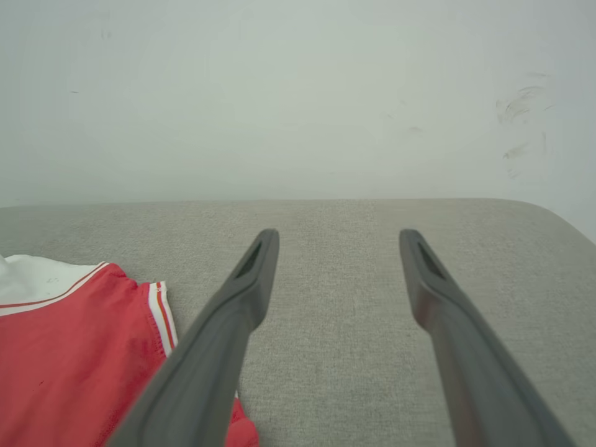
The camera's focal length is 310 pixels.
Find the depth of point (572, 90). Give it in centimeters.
Point (572, 90) sits about 47.9 centimeters away.
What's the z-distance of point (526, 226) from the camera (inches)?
Close to 14.8 inches.
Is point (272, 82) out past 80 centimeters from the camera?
no
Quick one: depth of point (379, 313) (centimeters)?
The camera is 27.2 centimeters from point (379, 313).
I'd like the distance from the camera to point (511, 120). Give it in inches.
Estimated at 20.5 inches.
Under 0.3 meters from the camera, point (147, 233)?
no
